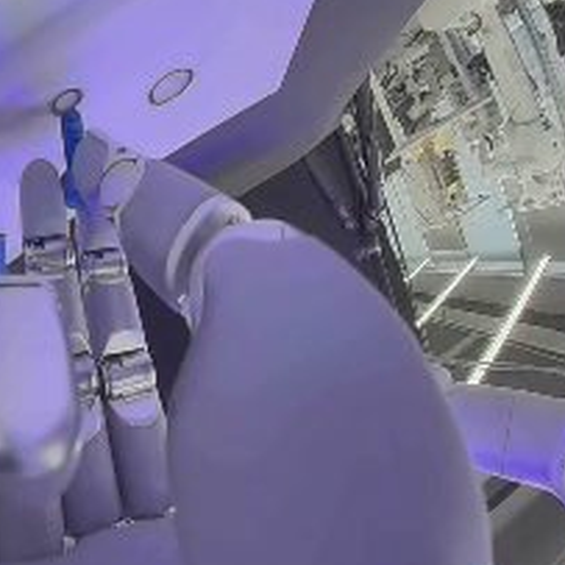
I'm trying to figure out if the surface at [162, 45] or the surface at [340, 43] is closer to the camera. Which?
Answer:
The surface at [162, 45].
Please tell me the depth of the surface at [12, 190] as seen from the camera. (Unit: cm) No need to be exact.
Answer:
About 14 centimetres.
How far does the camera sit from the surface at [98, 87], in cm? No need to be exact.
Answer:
About 12 centimetres.
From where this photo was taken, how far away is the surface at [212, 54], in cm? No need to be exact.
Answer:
About 16 centimetres.
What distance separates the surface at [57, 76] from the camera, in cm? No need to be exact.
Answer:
About 10 centimetres.
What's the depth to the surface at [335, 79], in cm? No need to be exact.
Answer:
About 35 centimetres.
